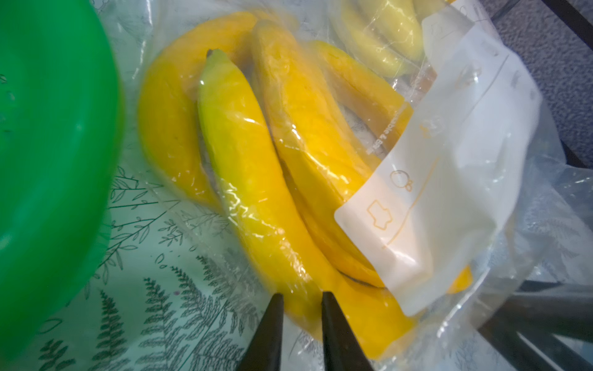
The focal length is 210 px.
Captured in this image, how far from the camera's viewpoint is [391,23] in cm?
18.8

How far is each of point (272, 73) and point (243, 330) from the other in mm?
131

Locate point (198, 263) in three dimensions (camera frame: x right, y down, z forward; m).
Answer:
(-0.057, 0.042, 0.118)

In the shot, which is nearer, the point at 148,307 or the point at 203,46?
the point at 148,307

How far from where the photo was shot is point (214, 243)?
0.409ft

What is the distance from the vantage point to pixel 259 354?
6.2 cm

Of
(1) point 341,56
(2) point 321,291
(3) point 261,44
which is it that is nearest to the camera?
(2) point 321,291

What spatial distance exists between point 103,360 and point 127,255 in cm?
4.2

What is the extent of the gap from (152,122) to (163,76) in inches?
0.99

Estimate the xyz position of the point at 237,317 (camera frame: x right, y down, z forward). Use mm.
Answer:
(-34, 69, 115)

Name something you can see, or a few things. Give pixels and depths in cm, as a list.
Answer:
- banana [250, 166]: 9.5 cm

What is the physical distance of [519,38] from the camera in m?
0.30

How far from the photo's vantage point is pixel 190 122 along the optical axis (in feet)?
0.38

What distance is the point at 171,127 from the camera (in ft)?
0.36

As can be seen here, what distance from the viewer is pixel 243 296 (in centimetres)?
11.9

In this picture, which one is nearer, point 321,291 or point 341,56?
point 321,291

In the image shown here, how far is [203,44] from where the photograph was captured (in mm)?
128

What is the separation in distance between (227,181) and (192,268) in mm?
56
